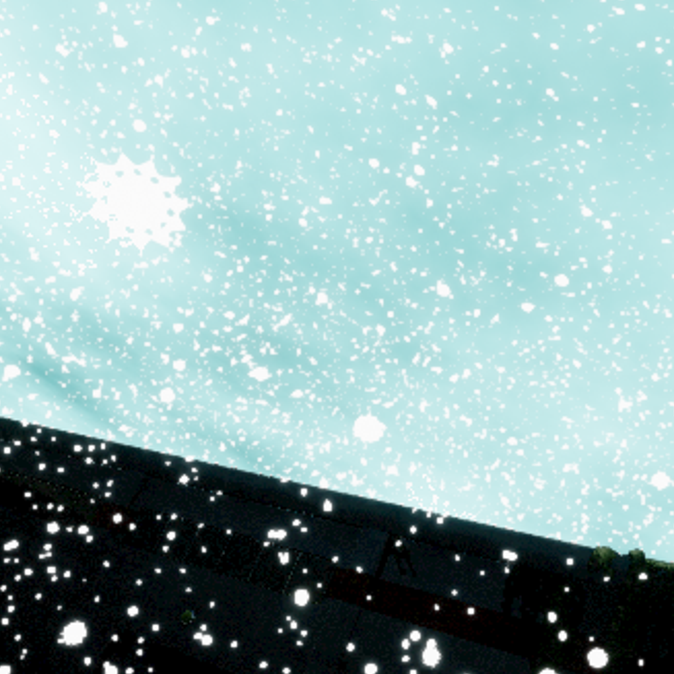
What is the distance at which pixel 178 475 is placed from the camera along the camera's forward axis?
26.5 metres

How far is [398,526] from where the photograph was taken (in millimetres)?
21127

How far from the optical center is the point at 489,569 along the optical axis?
19.2 m

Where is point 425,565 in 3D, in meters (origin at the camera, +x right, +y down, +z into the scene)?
(2.88, 7.27, 20.11)

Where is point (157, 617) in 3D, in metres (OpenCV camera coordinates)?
(-5.94, 9.69, 23.00)

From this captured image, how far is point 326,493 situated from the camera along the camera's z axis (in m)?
23.1

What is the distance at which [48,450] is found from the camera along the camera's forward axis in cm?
3057

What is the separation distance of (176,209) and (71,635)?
5028 millimetres

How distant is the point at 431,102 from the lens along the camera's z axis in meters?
9.21

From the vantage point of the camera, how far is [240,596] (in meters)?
22.2

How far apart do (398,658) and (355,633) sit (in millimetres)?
1634

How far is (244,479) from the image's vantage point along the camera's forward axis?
82.1ft

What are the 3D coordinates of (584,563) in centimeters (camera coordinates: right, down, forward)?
(721, 662, 1789)

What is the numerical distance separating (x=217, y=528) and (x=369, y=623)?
729 centimetres

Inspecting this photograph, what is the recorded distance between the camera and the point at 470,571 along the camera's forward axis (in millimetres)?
19374
